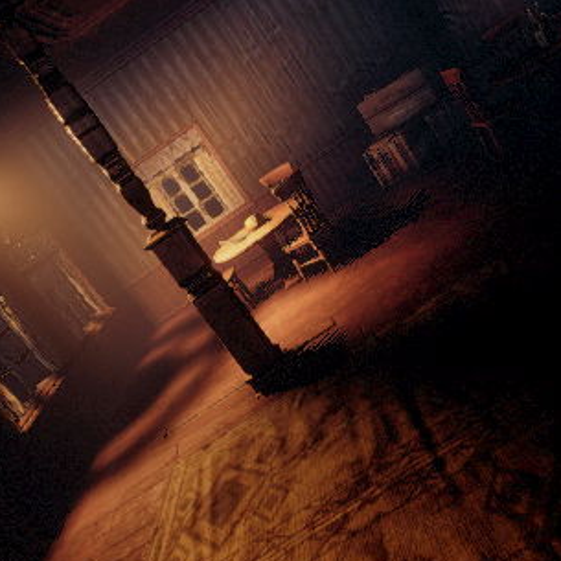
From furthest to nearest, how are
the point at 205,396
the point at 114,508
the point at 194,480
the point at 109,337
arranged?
the point at 109,337
the point at 205,396
the point at 114,508
the point at 194,480

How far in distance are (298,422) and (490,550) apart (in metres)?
2.02

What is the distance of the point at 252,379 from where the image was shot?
17.0ft

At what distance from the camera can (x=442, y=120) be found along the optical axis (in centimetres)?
833

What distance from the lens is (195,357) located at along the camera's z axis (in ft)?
24.2

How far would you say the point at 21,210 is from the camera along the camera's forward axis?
849 centimetres

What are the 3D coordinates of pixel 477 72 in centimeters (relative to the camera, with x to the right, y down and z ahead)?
(278, -295, 811)

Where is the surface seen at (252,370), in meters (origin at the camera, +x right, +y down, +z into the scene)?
(-0.24, 0.77, 5.21)

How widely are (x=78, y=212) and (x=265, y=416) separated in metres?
6.39

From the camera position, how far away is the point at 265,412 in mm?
4844

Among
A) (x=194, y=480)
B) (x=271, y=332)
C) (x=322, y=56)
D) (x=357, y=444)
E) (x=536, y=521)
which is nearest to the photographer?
(x=536, y=521)

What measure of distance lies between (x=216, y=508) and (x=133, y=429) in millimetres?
2713

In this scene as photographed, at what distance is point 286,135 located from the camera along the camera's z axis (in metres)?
9.56

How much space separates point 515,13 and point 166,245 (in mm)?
5399

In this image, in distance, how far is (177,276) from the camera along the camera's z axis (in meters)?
4.94

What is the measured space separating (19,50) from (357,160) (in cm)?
620

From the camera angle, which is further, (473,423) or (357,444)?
(357,444)

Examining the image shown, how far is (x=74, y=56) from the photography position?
7675 mm

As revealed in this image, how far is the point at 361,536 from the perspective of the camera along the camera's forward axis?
3.02 m

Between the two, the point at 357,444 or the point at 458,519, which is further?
the point at 357,444

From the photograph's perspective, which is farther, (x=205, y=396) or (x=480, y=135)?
(x=480, y=135)

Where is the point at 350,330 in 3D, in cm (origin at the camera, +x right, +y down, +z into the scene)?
(63, 43, 527)

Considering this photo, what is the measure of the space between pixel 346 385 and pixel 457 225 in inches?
91.8
